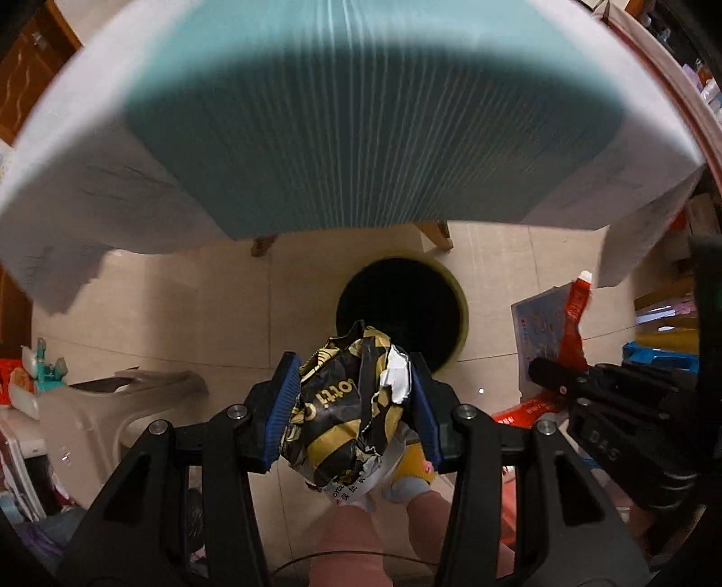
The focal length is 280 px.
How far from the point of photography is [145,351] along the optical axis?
25.11 inches

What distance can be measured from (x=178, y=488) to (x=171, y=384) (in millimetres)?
647

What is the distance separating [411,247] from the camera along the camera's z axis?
0.69 metres

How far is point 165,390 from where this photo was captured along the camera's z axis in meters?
0.50

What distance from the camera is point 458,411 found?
7.6 centimetres

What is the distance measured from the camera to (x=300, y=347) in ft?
2.13

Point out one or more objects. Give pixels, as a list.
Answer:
- round yellow-rimmed bin (401, 311)
- grey stool (117, 406)
- teal mat (361, 113)

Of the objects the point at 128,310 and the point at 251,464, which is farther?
the point at 128,310

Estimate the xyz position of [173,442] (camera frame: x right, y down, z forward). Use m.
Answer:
(-0.055, 0.047, 0.061)

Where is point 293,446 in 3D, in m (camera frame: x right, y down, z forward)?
(-0.025, 0.065, 0.098)

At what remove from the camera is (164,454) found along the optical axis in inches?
2.10

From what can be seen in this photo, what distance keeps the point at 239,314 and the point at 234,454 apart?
25.98 inches

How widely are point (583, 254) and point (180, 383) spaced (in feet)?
4.07

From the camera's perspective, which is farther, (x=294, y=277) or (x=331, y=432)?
(x=294, y=277)

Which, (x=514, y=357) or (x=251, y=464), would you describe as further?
(x=514, y=357)

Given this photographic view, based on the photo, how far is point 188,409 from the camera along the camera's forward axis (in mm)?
607

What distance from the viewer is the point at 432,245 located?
2.255 ft
